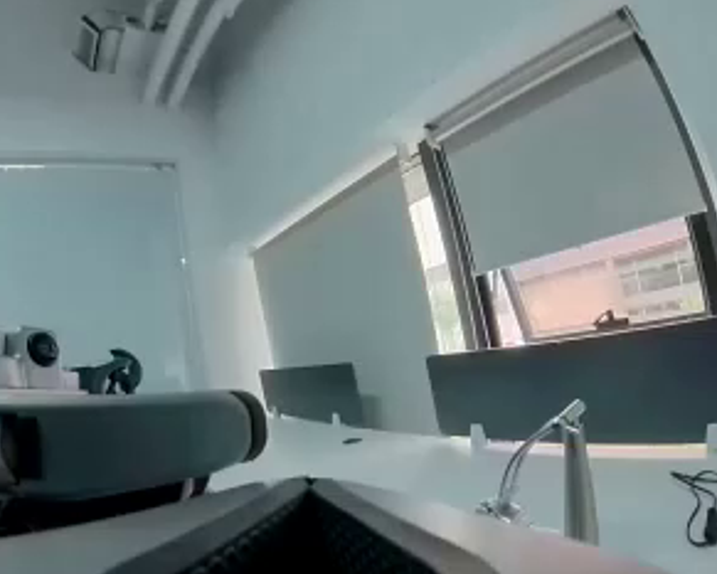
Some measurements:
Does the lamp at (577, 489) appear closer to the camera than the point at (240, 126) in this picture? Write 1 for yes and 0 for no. 1
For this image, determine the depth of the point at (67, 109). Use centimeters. Approximately 169.5 centimeters.
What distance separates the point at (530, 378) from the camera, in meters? Close to 0.816 meters.
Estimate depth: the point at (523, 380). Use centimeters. Maybe 83.1 centimeters.
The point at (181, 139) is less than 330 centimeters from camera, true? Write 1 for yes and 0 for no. 1
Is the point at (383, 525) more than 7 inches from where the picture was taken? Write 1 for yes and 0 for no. 0
